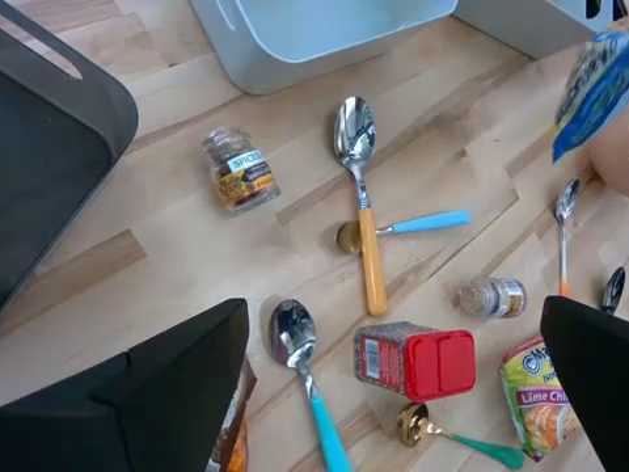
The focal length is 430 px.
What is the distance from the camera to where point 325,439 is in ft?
1.101

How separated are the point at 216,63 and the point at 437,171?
0.745ft

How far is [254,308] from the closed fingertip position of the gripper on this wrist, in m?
0.240

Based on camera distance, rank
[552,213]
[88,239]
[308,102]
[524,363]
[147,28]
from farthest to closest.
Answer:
[552,213], [524,363], [308,102], [147,28], [88,239]

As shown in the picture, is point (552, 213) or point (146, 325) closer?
point (146, 325)

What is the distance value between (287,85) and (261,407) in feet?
0.840

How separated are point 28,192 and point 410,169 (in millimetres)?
303

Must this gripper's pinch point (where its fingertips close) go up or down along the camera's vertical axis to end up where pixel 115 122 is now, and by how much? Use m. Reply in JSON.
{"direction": "up", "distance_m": 0.096}

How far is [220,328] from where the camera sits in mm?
92

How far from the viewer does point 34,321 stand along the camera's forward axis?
27.9 centimetres

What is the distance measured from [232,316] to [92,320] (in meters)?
0.234

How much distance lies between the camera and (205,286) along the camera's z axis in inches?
12.68

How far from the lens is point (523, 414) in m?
0.405

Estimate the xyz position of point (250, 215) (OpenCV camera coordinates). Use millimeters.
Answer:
(-49, -16, 340)

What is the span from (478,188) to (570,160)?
0.575 feet

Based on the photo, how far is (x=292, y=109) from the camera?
0.363 m

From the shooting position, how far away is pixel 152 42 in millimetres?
322

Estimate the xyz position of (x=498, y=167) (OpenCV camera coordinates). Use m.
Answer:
(0.208, -0.078, 0.460)

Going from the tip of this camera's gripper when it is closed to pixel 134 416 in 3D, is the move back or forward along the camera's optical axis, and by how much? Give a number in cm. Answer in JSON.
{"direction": "back", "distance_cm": 4.3}

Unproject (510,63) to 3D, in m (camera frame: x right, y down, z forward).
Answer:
(0.233, -0.206, 0.484)

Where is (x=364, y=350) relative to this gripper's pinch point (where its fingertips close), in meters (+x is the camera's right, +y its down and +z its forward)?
(0.021, 0.075, 0.243)

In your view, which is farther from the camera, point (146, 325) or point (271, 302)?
point (271, 302)

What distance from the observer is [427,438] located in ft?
1.279

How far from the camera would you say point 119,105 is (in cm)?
26.4

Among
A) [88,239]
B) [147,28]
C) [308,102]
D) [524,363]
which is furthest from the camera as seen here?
[524,363]

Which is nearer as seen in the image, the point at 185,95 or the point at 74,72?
the point at 74,72

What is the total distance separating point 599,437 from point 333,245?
0.292 meters
